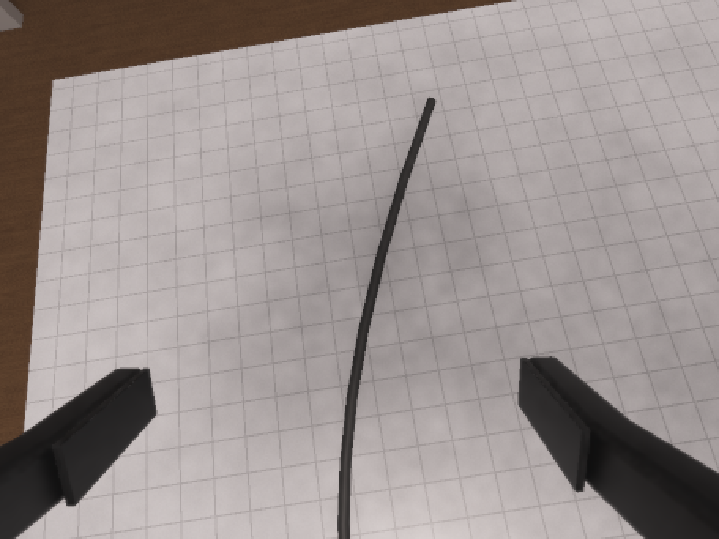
**Question:** Tell me the distance from the viewpoint to pixel (696, 37). Give it in mm.
**Answer:** 301 mm

**Question:** Can you estimate how far pixel (639, 249) is from pixel (238, 325)? Give it in mm.
**Answer:** 263 mm

**Question:** What is the distance between pixel (21, 174) and pixel (644, 79), measured point to point? Give it in mm.
**Answer:** 1787 mm

**Question:** What is the depth value of pixel (609, 535)? Give it in mm.
**Answer:** 213 mm

**Question:** How far off is pixel (238, 325) from whoever took this picture? Give it in mm.
**Answer:** 266 mm

**Question:** How much farther from the viewer is pixel (21, 174) than pixel (639, 249)? Give it in mm.
**Answer:** 1181 mm

